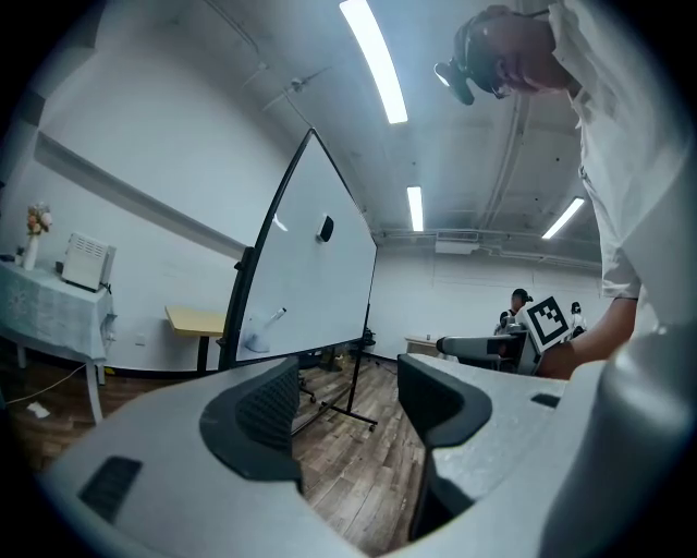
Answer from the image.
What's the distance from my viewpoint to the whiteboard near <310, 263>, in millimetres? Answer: Around 667 mm.
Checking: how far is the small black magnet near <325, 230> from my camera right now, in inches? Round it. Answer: About 27 in from the camera.
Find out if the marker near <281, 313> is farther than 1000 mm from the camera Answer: no
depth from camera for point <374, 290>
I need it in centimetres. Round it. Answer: Estimated at 450 cm.
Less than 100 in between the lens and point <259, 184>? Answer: yes
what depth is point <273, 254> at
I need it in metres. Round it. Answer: 0.49 m or so.
